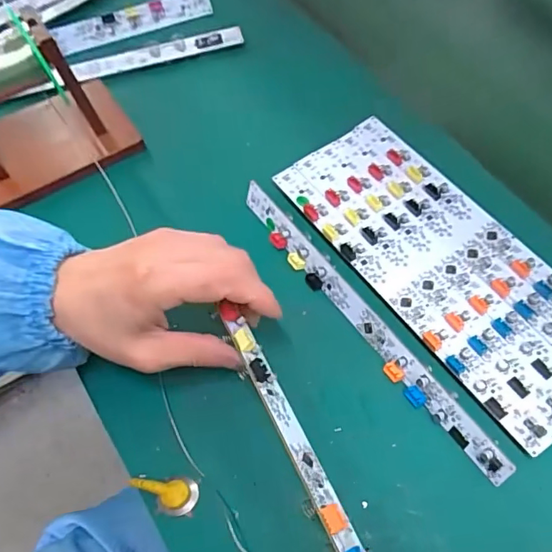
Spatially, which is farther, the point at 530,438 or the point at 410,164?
the point at 410,164

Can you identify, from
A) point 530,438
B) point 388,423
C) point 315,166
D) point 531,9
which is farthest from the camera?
point 531,9

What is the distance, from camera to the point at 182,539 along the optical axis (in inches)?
11.02

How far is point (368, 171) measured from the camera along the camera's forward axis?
0.412m

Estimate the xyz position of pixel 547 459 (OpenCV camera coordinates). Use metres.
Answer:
(0.165, 0.110, 0.260)

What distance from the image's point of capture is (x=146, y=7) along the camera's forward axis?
23.15 inches

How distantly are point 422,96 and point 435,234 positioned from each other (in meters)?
0.192

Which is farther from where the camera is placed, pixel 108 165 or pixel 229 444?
pixel 108 165

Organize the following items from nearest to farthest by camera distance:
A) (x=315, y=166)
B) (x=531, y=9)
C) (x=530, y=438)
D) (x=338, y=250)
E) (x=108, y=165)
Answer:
(x=530, y=438), (x=338, y=250), (x=315, y=166), (x=108, y=165), (x=531, y=9)

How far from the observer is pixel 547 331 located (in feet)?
0.983

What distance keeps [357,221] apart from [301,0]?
0.322 meters

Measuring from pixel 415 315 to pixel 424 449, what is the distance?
9.3cm

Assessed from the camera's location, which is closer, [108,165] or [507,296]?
[507,296]

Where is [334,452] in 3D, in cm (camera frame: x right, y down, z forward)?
(3.7, 11.1, 29.3)

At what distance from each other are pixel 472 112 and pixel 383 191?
0.154 meters

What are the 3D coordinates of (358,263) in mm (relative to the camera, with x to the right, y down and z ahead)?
(63, -7, 364)

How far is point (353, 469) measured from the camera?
0.282 meters

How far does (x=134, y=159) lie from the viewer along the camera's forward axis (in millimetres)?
487

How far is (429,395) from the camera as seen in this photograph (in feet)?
0.959

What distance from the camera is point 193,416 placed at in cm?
33.1

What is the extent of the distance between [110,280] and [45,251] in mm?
52

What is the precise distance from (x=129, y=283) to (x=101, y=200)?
21.4 centimetres

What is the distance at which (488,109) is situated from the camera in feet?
1.548
